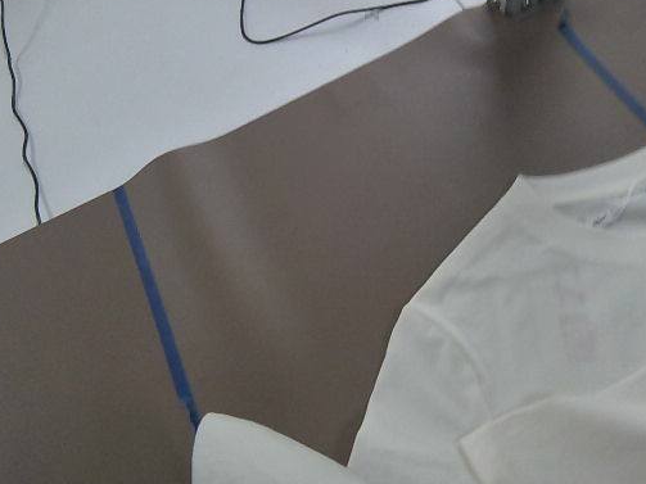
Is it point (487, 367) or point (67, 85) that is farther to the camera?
point (67, 85)

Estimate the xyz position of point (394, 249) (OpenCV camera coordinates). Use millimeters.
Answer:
(54, 6, 445)

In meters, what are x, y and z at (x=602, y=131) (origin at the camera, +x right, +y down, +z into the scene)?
(0.217, -0.086, 0.459)

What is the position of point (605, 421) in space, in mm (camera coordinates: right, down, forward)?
(173, 110, 366)

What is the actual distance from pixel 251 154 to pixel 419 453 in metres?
0.272

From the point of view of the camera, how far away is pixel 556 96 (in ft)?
1.575

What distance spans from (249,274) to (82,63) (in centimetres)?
45.2

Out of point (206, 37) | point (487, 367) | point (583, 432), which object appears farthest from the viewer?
point (206, 37)

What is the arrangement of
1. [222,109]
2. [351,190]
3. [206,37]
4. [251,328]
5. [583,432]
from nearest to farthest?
[583,432] < [251,328] < [351,190] < [222,109] < [206,37]

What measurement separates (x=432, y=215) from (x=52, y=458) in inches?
12.66

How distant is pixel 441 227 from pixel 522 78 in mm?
155

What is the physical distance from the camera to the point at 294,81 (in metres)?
0.674

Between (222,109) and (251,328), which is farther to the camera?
(222,109)

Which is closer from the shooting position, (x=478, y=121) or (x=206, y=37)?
(x=478, y=121)

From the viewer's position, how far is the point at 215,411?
41.3 cm

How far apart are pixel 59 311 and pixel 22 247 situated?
2.97 inches

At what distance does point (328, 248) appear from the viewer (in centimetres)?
45.4

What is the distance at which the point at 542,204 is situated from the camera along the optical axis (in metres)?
0.439

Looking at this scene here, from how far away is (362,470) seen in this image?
38.0cm

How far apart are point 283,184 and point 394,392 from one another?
0.623ft

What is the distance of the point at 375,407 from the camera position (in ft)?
1.297

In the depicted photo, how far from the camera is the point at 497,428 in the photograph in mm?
376

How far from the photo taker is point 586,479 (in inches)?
13.95
